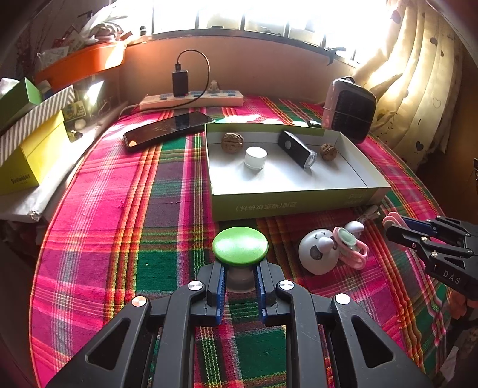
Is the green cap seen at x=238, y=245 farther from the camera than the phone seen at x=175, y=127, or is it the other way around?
phone

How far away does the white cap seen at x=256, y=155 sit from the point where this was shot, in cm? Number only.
22.2

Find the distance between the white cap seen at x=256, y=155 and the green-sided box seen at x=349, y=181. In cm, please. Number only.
14.9

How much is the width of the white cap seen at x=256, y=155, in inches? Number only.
1.0

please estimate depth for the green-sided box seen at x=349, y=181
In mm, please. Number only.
242

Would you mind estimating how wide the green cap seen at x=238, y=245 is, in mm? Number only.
33

